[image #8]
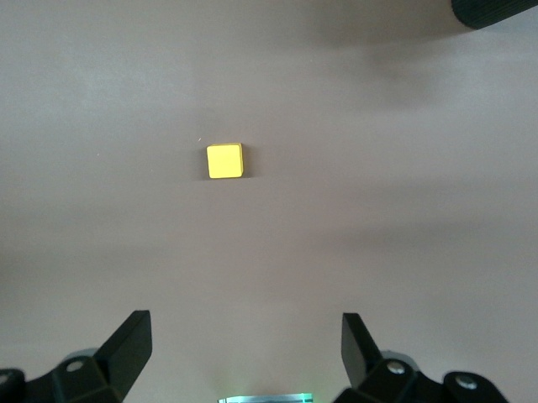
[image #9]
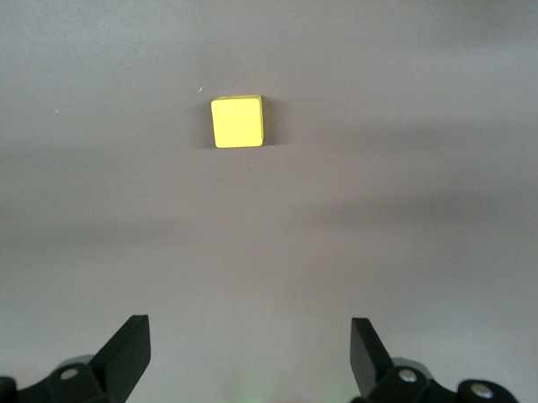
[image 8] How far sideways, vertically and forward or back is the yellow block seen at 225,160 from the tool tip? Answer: Estimate: 2.2in left, 3.3in up and 13.7in forward.
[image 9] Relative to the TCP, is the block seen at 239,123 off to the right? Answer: no
